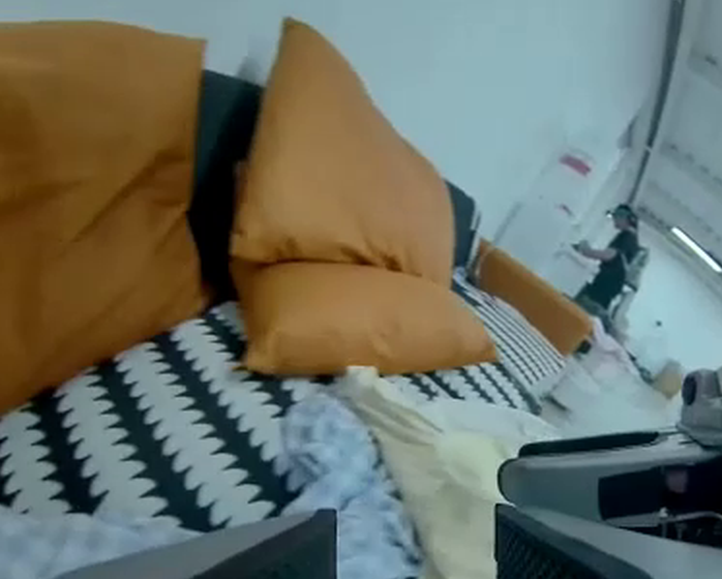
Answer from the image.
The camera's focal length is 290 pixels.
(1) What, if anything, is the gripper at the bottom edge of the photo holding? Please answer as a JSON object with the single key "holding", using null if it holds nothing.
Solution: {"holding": null}
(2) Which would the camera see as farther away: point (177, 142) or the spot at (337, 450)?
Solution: point (177, 142)
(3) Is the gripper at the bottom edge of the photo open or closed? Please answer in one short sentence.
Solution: The gripper is open.
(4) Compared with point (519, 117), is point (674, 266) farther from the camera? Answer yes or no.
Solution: yes
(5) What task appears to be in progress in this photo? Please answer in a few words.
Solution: Apparently tidying clothes or cloths on a bed.
